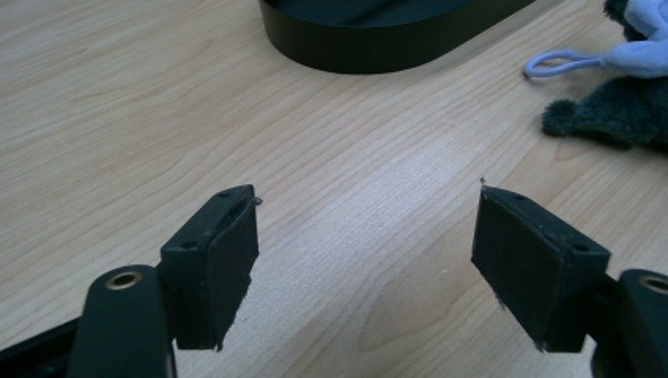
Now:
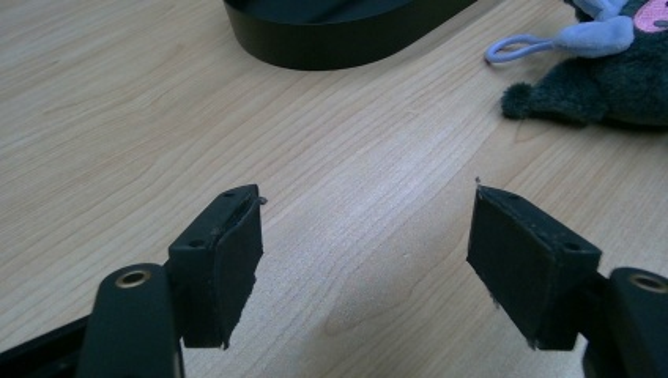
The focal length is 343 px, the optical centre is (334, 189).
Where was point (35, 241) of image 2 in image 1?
[59, 230]
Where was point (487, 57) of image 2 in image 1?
[526, 71]
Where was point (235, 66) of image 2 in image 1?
[266, 65]
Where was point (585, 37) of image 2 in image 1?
[639, 56]
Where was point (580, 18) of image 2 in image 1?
[629, 36]
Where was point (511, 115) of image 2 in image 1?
[552, 132]
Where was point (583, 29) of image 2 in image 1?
[638, 48]
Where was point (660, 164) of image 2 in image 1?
out of view
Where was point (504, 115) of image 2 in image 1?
[545, 132]
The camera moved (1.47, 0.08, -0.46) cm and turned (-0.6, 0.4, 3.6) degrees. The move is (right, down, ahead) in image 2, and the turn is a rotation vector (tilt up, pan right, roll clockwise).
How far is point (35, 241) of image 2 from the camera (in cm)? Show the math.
Match in image 1: (59, 230)
Lens distortion: small
With the camera's turn undone = (59, 230) rotated by (0.6, -0.4, -3.6) degrees = (58, 244)
Disparity in x = 58 - 35 = 23 px
Pixels from centre = 58 - 334 = -276 px
Depth = (focal length * move right - pixels from centre * move ahead) / disparity = (343 * 1.47 - (-276) * (-0.46)) / 23 = (504.21 - 126.96) / 23 = 377.25 / 23 = 16.4 cm
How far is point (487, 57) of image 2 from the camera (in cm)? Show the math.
Match in image 1: (526, 71)
Lens distortion: small
With the camera's turn undone = (526, 71) rotated by (0.6, -0.4, -3.6) degrees = (516, 56)
Disparity in x = 516 - 487 = 29 px
Pixels from centre = 516 - 334 = 182 px
Depth = (focal length * move right - pixels from centre * move ahead) / disparity = (343 * 1.47 - 182 * (-0.46)) / 29 = (504.21 - (-83.72)) / 29 = 587.93 / 29 = 20.3 cm
